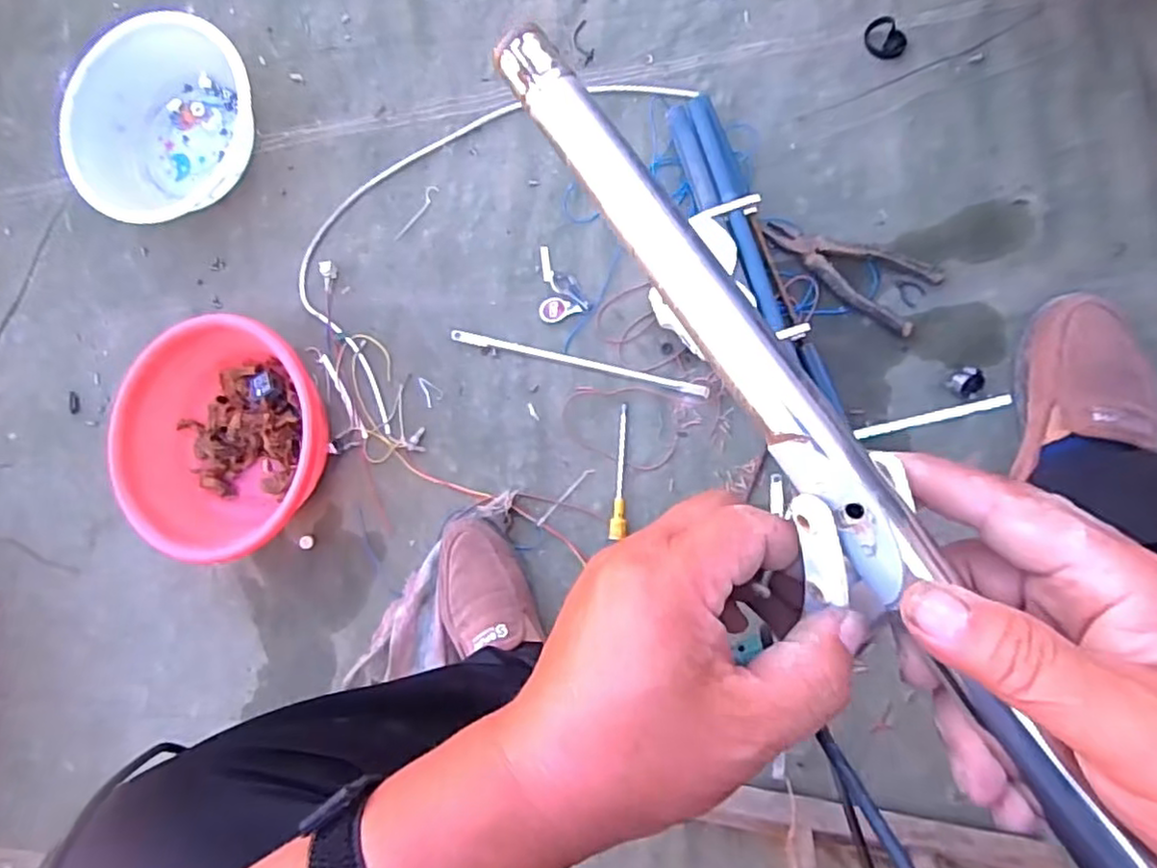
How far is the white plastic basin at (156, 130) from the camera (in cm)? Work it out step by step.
Edge pixels: (153, 10), (153, 225)
Actual span ≈ 26.3 cm
Apparent span = 225 − 10 = 215 px
Focal length ≈ 660 px
Distance from the camera = focal length × actual span / apparent span = 660 × 26.3 / 215 = 80.7 cm
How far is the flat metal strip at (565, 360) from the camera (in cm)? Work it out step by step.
Edge pixels: (451, 335), (710, 394)
Actual span ≈ 28.8 cm
Apparent span = √((710 − 451)² + (394 − 335)²) = 266 px
Distance from the camera = focal length × actual span / apparent span = 660 × 28.8 / 266 = 71.5 cm
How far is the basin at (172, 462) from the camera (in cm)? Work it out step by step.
Edge pixels: (218, 313), (218, 564)
Actual span ≈ 28.6 cm
Apparent span = 564 − 313 = 251 px
Distance from the camera = focal length × actual span / apparent span = 660 × 28.6 / 251 = 75.2 cm
